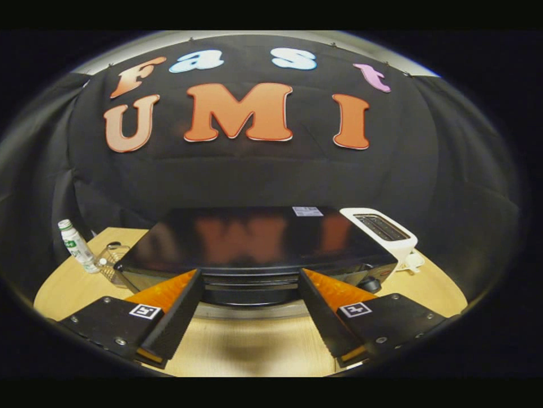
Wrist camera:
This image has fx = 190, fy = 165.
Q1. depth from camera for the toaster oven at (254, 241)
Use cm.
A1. 24.1

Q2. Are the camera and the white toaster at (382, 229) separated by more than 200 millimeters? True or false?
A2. True

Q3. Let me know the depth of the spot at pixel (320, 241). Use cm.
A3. 24.8

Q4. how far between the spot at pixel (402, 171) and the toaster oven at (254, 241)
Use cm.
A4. 79.2

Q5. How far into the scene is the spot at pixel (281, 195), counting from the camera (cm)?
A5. 68.1

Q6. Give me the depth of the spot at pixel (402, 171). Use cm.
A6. 67.6

